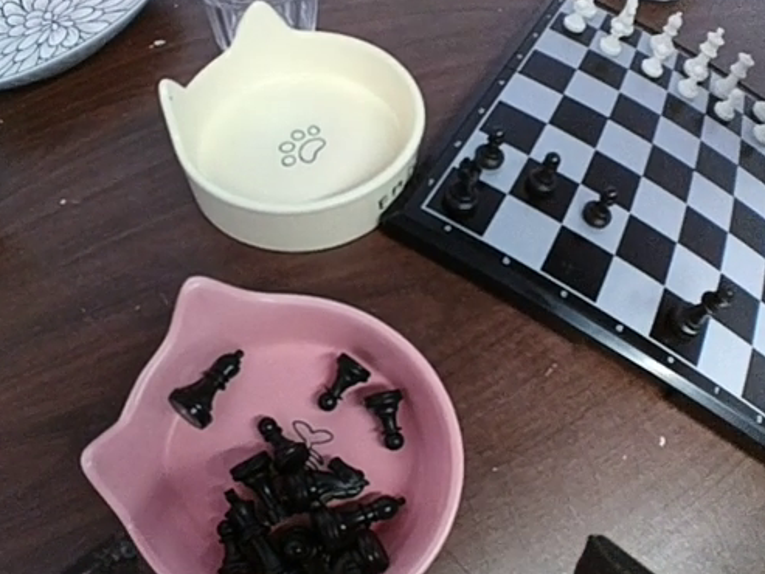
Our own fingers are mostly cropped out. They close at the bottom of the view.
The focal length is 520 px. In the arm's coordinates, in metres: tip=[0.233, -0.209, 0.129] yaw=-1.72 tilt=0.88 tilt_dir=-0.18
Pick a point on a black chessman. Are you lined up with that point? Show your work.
Black chessman: pixel (351, 373)
Where the gripper would land if lowered vertically: (350, 558)
Offset right in the image: about 0.000 m
Offset up in the image: about 0.074 m
Image right, in the arm's axes = (cos(yaw), sin(yaw)) = (cos(-1.72), sin(-1.72)) = (-0.149, -0.989)
Image up, in the arm's axes = (-sin(yaw), cos(yaw)) = (0.989, -0.149)
Move = offset right * image right + offset up * image up = 0.000 * (-0.149, -0.989) + 0.074 * (0.989, -0.149) = (0.073, -0.011) m
Goal = tip + move = (0.233, -0.209) + (0.073, -0.011) = (0.306, -0.220) m
Distance to move = sqrt(0.073^2 + (-0.011)^2) = 0.074 m
Lined up (within 0.02 m)? 0.074 >= 0.02, so no
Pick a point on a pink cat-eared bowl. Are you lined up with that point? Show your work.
Pink cat-eared bowl: pixel (159, 469)
Where the gripper would land if lowered vertically: (350, 558)
Offset right in the image: about -0.079 m
Offset up in the image: about 0.032 m
Image right, in the arm's axes = (cos(yaw), sin(yaw)) = (cos(-1.72), sin(-1.72)) = (-0.149, -0.989)
Image up, in the arm's axes = (-sin(yaw), cos(yaw)) = (0.989, -0.149)
Move = offset right * image right + offset up * image up = -0.079 * (-0.149, -0.989) + 0.032 * (0.989, -0.149) = (0.043, 0.073) m
Goal = tip + move = (0.233, -0.209) + (0.043, 0.073) = (0.276, -0.136) m
Distance to move = sqrt(0.043^2 + 0.073^2) = 0.085 m
Lined up (within 0.02 m)? 0.085 >= 0.02, so no
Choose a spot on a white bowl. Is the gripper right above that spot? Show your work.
White bowl: pixel (297, 131)
Where the gripper would land if lowered vertically: (350, 558)
Offset right in the image: about -0.031 m
Offset up in the image: about 0.212 m
Image right, in the arm's axes = (cos(yaw), sin(yaw)) = (cos(-1.72), sin(-1.72)) = (-0.149, -0.989)
Image up, in the arm's axes = (-sin(yaw), cos(yaw)) = (0.989, -0.149)
Move = offset right * image right + offset up * image up = -0.031 * (-0.149, -0.989) + 0.212 * (0.989, -0.149) = (0.214, -0.001) m
Goal = tip + move = (0.233, -0.209) + (0.214, -0.001) = (0.447, -0.210) m
Distance to move = sqrt(0.214^2 + (-0.001)^2) = 0.214 m
Lined up (within 0.02 m)? 0.214 >= 0.02, so no
